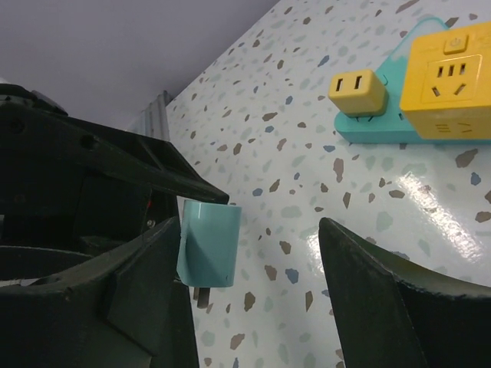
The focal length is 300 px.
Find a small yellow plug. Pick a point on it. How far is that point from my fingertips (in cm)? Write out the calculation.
Where the fingertips would meet: pixel (248, 225), depth ≈ 14.9 cm
Small yellow plug: pixel (358, 93), depth ≈ 25.8 cm
Ahead = object depth - fingertip depth = 25.8 - 14.9 = 10.9 cm
Right of the fingertips ≈ 9.3 cm
Down from the fingertips ≈ -9.9 cm
Distance = sqrt(ahead^2 + right^2 + down^2) = sqrt(10.9^2 + 9.3^2 + (-9.9)^2) = 17.4 cm
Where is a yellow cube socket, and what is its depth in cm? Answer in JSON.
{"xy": [446, 100], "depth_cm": 19.6}
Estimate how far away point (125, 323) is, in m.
0.087
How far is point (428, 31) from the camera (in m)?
0.276
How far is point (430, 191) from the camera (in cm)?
26.1
